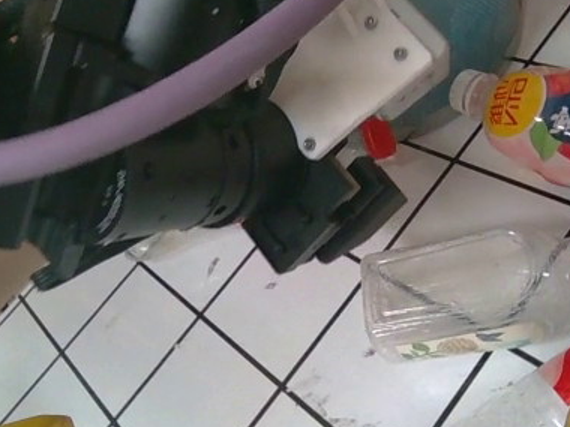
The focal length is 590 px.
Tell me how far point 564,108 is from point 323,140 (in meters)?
0.157

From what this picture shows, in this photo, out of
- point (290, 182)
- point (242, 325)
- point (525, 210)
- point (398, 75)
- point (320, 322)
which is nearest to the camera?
point (398, 75)

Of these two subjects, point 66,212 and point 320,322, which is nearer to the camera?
point 66,212

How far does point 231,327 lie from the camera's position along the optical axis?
438mm

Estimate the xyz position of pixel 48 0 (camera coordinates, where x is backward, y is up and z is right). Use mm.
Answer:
(-175, 62, -69)

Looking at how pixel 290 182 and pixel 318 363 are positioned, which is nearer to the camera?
pixel 290 182

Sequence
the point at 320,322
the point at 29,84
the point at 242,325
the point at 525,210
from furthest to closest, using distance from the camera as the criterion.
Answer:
the point at 242,325 → the point at 320,322 → the point at 525,210 → the point at 29,84

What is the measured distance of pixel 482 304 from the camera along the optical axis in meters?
0.301

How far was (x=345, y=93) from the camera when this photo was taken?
0.849ft

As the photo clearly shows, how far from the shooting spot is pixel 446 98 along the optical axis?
16.84 inches

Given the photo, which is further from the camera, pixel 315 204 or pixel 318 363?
pixel 318 363

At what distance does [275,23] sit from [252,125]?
0.461 ft

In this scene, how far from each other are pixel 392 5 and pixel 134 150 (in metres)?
0.135

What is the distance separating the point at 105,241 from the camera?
0.666ft

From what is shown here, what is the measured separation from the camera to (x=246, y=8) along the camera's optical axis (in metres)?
0.184

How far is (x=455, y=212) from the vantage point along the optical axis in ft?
1.316

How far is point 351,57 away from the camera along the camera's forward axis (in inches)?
10.14

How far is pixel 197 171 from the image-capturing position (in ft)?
0.709

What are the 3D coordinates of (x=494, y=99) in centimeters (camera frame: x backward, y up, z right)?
(-36.3, 7.1, 13.0)

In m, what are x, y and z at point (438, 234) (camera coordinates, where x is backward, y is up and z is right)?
(-0.398, -0.014, 0.104)

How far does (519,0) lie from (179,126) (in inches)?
13.92

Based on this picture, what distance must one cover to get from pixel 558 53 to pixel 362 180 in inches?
9.68

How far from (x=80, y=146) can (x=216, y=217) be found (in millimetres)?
139
